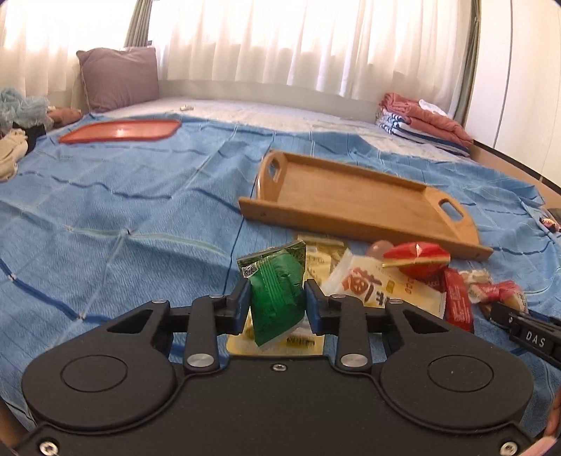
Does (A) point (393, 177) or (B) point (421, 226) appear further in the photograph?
(A) point (393, 177)

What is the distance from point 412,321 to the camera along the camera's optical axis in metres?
0.082

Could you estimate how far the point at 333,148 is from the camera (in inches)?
27.51

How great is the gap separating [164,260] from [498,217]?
2.334 feet

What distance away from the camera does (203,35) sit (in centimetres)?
133.9

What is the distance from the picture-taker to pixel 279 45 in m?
1.382

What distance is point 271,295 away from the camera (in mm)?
131

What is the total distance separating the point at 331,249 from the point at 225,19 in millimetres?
1702

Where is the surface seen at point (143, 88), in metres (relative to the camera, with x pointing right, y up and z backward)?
(-0.831, 0.811, -1.295)

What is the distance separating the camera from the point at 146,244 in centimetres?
21.1

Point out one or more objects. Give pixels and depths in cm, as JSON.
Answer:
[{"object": "wooden tray", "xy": [354, 196], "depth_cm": 41.4}]

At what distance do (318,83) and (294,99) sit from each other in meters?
0.191

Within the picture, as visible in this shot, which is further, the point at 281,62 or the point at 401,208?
the point at 281,62

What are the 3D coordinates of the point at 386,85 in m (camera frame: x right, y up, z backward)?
(0.724, 0.920, -1.507)

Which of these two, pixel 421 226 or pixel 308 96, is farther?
pixel 308 96

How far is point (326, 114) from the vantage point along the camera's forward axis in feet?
5.173

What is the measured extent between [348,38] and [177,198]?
1621 mm

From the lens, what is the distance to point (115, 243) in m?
0.215
